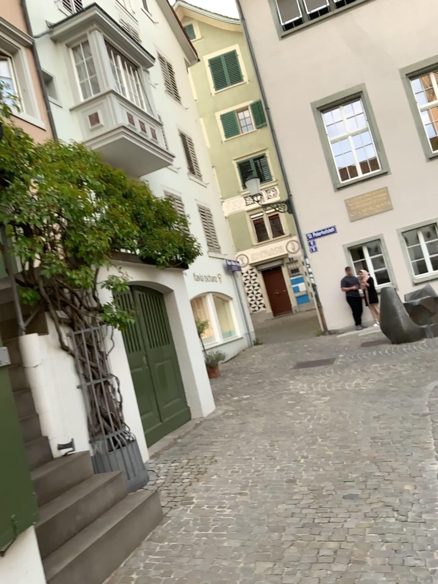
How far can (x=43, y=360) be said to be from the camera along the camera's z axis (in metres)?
4.02

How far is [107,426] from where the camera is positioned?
175 inches

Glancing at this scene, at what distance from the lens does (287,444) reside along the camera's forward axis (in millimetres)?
4871

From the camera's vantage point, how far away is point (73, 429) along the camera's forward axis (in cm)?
420

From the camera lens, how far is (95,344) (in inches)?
180

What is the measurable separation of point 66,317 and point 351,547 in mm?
2879

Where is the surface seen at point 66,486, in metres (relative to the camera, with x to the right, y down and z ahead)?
(-1.05, 1.34, 3.35)

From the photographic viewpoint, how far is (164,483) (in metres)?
4.31

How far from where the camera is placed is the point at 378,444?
4.45 meters

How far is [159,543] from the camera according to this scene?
3264 mm

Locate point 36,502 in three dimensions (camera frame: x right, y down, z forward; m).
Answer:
(-1.12, 1.30, 3.01)

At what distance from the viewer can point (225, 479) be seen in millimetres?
4211

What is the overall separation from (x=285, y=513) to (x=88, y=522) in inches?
51.9

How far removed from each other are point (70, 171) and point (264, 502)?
324cm

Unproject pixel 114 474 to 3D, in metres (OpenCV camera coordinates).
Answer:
(-0.80, 1.40, 3.72)
